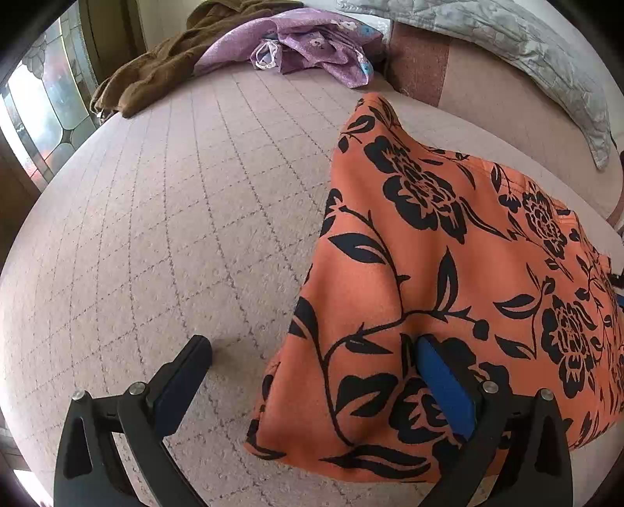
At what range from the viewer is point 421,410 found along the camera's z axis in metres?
0.08

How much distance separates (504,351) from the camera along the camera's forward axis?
8.3 cm

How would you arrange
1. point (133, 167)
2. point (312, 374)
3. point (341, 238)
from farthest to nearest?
point (133, 167) > point (341, 238) > point (312, 374)

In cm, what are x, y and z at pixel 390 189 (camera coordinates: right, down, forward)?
(3.8, -3.7, 10.6)

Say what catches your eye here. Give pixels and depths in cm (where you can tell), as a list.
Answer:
- pink quilted bed (175, 234): 13.5 cm
- stained-glass window (43, 109)
- brown garment (155, 74)
- grey quilt (507, 47)

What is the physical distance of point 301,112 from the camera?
21.4 cm

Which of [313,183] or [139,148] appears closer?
[313,183]

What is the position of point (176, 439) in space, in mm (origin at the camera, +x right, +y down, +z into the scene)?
(-66, 84, 79)

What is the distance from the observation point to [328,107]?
0.22m

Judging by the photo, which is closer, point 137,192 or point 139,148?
point 137,192

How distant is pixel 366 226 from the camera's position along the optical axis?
0.10 m

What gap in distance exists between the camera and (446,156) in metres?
0.16

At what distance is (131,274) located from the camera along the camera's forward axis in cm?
12.0

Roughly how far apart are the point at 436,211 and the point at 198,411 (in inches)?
6.13

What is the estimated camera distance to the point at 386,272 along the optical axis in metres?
0.09

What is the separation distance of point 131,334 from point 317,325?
108mm

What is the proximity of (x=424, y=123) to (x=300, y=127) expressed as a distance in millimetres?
163

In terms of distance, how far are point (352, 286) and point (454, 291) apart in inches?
2.13
